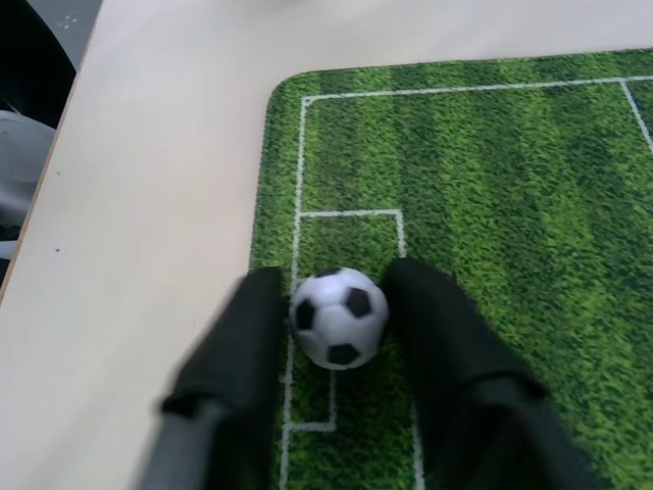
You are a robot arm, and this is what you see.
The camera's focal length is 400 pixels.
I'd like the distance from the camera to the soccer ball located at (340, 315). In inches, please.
3.2 in.

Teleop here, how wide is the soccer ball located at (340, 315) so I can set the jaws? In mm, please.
20 mm.

